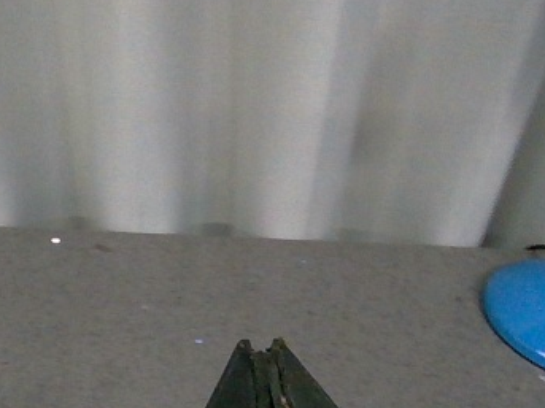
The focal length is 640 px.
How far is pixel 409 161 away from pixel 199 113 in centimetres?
20.0

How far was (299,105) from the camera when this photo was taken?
514 mm

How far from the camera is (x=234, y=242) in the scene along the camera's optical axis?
0.58 m

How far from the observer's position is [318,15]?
47.3 cm

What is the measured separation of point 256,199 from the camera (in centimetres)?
57.7

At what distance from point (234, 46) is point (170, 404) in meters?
0.28

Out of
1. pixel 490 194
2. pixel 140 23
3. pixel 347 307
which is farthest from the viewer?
pixel 490 194

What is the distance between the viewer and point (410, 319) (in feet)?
1.68

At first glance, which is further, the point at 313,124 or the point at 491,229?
the point at 491,229

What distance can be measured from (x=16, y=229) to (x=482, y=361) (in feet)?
1.33

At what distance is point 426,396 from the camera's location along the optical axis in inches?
17.64

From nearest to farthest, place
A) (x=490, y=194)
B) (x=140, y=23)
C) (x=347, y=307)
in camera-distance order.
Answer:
(x=140, y=23), (x=347, y=307), (x=490, y=194)

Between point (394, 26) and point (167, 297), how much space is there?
279 mm

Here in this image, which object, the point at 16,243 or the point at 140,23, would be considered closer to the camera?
the point at 140,23

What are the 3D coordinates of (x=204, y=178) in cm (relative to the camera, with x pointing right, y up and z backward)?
(-6.2, 2.3, -57.0)

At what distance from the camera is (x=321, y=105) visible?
20.06 inches

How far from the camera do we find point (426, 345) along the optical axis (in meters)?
0.49

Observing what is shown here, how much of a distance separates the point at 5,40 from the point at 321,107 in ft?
0.83

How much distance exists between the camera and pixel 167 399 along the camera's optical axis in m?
0.42

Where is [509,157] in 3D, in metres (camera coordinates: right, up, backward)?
(0.199, 0.038, -0.566)

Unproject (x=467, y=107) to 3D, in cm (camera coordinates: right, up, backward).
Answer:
(15.8, 7.9, -54.4)

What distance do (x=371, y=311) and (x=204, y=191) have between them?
7.17 inches

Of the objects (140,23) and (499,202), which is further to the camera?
(499,202)
